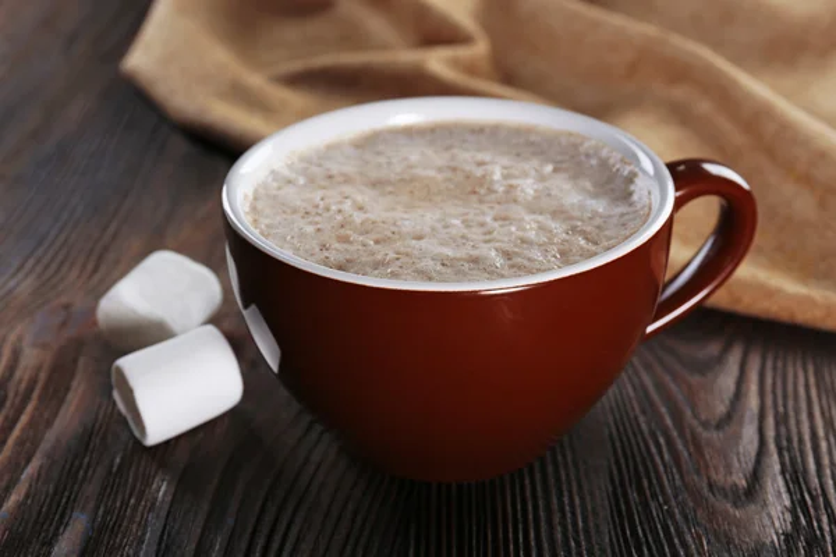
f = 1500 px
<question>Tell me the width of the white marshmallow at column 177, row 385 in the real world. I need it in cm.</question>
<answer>Just about 2.2 cm.</answer>
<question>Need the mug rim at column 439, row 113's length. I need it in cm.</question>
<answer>Somewhere around 10.9 cm.</answer>
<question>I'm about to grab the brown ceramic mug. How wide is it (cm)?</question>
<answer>It measures about 10.1 cm.</answer>
